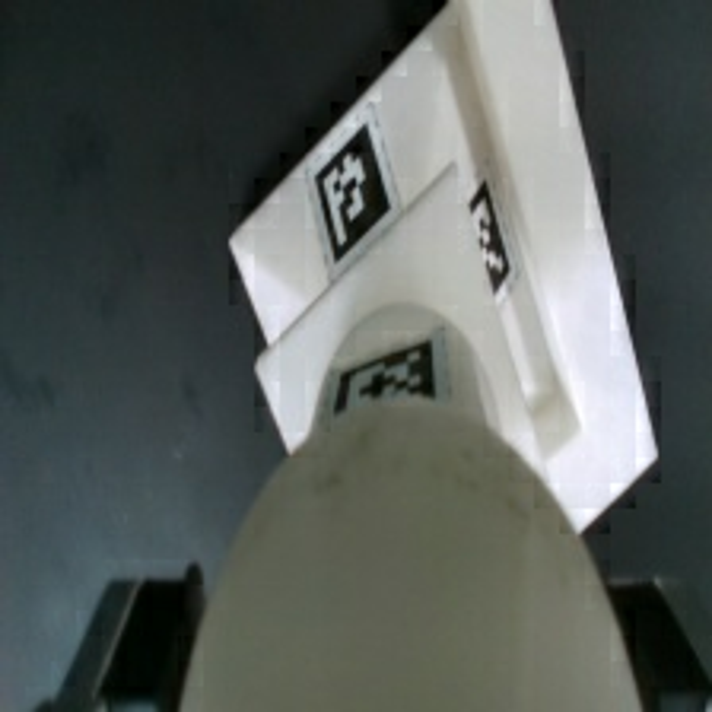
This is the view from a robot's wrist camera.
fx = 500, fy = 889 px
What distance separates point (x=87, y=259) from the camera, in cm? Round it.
Maybe 18cm.
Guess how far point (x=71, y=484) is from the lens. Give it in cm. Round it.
Roughly 20cm.
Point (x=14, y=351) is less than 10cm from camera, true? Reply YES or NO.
NO
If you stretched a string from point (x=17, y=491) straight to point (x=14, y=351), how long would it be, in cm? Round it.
It comes to 3cm.
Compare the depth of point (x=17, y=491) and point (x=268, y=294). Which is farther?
Point (x=17, y=491) is more distant.
